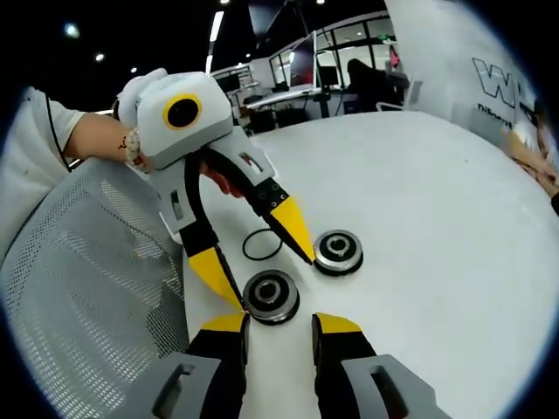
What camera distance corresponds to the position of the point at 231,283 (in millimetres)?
113

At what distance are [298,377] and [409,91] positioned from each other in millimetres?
2088

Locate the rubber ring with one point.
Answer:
(262, 244)

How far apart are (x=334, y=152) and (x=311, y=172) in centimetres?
9.4

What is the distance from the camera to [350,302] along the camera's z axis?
0.128 metres

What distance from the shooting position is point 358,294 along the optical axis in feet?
0.431

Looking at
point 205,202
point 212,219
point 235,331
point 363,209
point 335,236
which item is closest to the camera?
point 235,331

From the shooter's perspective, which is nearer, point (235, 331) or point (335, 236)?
point (235, 331)

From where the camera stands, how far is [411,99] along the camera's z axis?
1182mm

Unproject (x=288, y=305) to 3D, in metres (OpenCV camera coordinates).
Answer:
(0.005, 0.058, 0.121)

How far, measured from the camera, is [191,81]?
0.088 m

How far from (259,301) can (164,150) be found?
0.126 m

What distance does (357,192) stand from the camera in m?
0.228

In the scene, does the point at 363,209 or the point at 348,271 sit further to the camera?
the point at 363,209

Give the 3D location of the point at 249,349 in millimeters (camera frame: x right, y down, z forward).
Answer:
(-24, 95, 113)

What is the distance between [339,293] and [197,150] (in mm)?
163

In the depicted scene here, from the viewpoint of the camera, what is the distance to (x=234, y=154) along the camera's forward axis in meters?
0.133

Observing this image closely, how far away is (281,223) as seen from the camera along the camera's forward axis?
0.128 metres
